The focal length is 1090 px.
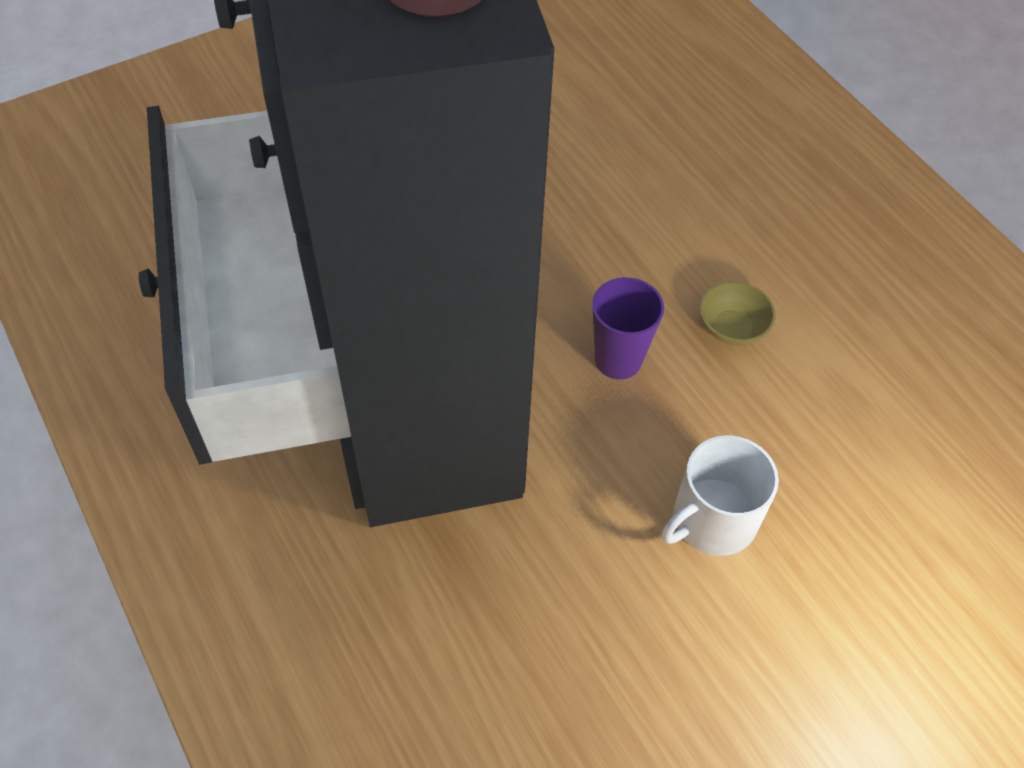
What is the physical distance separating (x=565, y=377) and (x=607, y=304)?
0.098 meters

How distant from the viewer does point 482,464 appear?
108.5cm

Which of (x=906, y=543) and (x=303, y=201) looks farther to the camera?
(x=906, y=543)

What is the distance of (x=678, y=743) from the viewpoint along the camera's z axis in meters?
1.029

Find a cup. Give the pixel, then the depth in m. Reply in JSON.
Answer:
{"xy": [624, 314], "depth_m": 1.243}

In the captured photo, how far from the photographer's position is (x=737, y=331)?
1.289 metres

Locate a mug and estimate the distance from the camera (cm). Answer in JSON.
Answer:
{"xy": [727, 488], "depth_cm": 117.4}

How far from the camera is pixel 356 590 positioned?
1.106 m

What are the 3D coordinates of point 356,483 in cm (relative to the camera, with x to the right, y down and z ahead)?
(-15.6, 10.0, 109.6)

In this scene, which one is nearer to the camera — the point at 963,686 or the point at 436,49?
the point at 436,49

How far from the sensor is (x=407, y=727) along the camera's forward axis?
103.2 cm

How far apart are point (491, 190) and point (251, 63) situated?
90.4 centimetres

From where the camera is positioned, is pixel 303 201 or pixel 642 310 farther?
pixel 642 310

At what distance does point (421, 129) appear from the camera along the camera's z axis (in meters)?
0.698

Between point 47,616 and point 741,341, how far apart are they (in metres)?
1.324

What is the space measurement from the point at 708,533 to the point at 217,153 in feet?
2.086

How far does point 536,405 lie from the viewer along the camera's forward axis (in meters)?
1.232

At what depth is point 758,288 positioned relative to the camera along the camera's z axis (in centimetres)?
128.9

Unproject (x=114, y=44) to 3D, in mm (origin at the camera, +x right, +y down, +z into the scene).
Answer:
(-981, -838, 2694)
